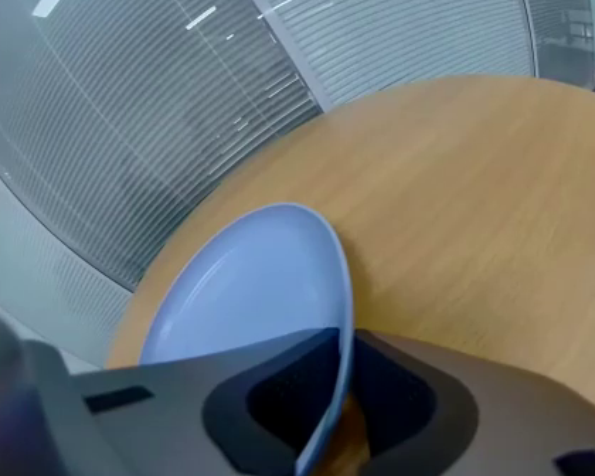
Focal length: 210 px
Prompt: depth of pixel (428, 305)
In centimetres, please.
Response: 9.3 centimetres

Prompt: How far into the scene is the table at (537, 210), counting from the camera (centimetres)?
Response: 7.3 centimetres

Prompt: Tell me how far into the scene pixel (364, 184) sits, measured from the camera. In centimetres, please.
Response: 19.0 centimetres

